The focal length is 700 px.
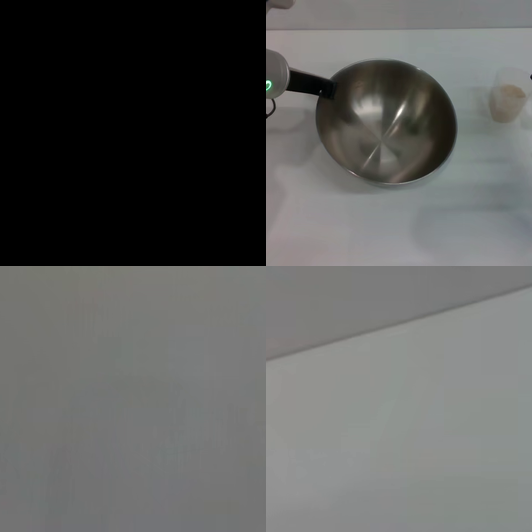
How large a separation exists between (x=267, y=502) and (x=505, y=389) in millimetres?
162

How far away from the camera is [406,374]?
1.412 ft

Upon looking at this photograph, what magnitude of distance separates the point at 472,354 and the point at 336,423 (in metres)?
0.10

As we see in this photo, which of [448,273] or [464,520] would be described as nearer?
[464,520]

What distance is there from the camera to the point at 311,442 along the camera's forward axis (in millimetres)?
388

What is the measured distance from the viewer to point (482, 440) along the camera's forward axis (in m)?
0.40

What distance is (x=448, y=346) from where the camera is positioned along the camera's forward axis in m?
0.45

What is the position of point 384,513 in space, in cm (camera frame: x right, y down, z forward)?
(-0.7, 5.9, 36.2)

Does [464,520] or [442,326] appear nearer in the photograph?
[464,520]

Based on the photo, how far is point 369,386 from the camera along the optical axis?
42.1cm

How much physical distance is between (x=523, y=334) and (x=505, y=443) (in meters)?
0.09

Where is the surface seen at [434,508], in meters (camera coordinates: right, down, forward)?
(0.018, 0.057, 0.368)

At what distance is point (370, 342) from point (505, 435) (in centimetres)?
10.4

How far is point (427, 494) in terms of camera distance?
37.3cm

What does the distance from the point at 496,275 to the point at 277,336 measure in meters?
0.15

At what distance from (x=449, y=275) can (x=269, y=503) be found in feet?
0.60

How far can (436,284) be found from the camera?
1.459ft

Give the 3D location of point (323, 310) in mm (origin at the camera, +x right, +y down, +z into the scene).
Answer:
(-44, -52, 413)

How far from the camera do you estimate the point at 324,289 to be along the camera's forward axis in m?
0.40

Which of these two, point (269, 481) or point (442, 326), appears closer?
point (269, 481)

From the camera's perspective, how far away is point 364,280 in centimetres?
41.1
